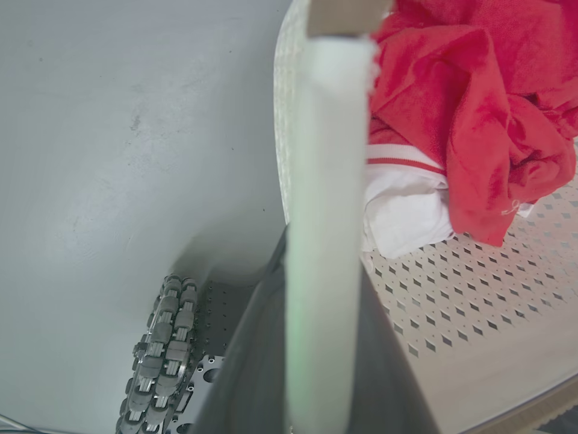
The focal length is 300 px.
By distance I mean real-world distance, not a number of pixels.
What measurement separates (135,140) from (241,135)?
0.13 meters

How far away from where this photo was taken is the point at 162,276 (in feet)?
1.62

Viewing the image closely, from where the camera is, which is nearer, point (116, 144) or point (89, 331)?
point (116, 144)

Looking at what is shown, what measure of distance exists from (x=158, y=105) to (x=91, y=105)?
0.250ft

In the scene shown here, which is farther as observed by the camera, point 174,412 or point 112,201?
point 112,201

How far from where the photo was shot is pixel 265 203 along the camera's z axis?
0.47 meters

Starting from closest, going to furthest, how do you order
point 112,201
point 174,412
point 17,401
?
point 174,412, point 112,201, point 17,401

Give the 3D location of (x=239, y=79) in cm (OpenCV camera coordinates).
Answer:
(-6.3, -17.6, 37.9)

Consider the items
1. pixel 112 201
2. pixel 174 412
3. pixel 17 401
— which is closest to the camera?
pixel 174 412

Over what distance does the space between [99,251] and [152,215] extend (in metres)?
0.10

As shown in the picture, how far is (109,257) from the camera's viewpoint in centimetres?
46.6

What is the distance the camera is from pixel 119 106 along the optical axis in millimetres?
377

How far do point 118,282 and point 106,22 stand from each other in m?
0.36

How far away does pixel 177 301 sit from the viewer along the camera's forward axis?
385 millimetres

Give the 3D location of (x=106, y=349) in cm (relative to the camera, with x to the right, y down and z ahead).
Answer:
(-31.3, 22.9, 54.1)

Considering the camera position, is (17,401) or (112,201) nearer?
(112,201)

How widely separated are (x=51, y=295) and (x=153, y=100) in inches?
13.46

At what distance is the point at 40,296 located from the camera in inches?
18.85

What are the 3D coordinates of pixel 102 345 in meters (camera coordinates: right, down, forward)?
(-0.317, 0.219, 0.536)

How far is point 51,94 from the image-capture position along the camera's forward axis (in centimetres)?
36.3

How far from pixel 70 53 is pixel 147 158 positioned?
0.14m

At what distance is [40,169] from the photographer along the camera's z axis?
39.8cm

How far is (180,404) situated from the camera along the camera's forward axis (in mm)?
324
